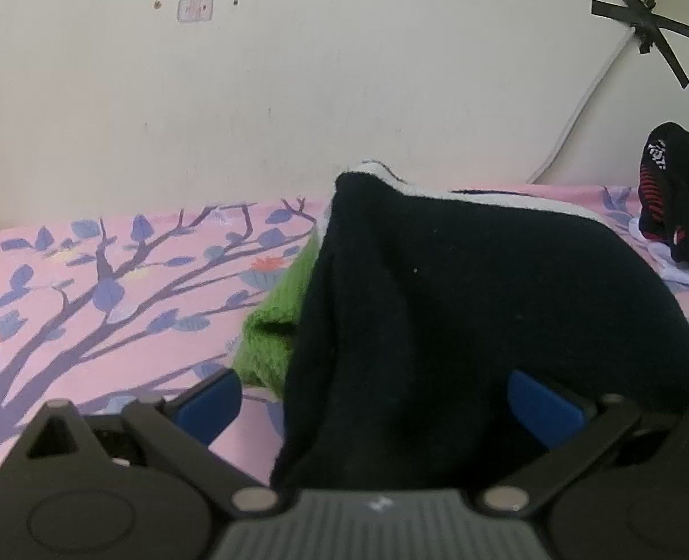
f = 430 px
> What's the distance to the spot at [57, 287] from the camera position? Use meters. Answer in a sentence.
The range from the camera to the spot at [57, 287] is 0.298 m.
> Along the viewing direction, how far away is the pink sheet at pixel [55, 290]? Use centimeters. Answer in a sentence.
The distance between the lens and the pink sheet at pixel [55, 290] is 29.1 cm.
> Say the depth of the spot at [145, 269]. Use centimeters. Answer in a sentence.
From the lens, the spot at [145, 269] is about 32.9 cm away.
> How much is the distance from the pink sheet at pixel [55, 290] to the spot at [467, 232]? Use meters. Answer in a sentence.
The direct distance between the pink sheet at pixel [55, 290] and the spot at [467, 232] works out to 0.318 m.
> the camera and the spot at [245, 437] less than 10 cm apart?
nope
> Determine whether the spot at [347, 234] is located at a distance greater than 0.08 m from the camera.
yep
